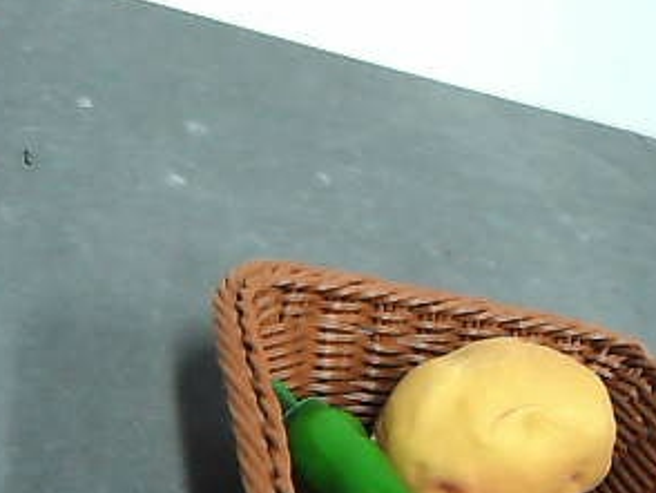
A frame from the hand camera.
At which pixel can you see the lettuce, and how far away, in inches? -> No lettuce in view, so I can't say.
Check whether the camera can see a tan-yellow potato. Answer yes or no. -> yes
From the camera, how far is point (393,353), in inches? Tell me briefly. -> In this image, the depth of point (393,353) is roughly 15.6 in.
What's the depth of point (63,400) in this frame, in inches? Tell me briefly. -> The estimated depth of point (63,400) from the camera is 14.5 in.
